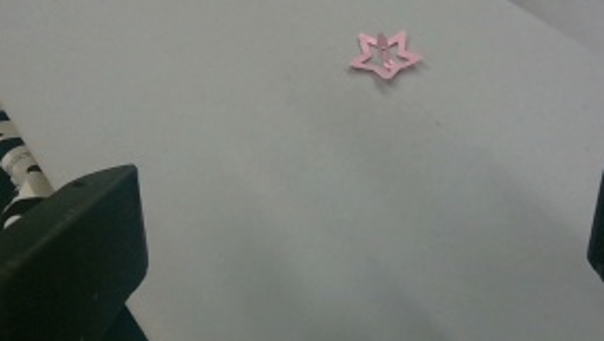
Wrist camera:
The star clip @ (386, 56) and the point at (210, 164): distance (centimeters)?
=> I get 8.3 cm.
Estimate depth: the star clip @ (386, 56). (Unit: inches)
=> It's about 7.4 in away.
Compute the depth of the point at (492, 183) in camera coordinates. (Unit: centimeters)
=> The point at (492, 183) sits about 15.8 cm away.
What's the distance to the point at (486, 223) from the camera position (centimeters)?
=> Close to 15.1 cm.
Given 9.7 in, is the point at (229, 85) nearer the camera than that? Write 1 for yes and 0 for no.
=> 1
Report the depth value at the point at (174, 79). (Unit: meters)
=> 0.195 m, roughly.
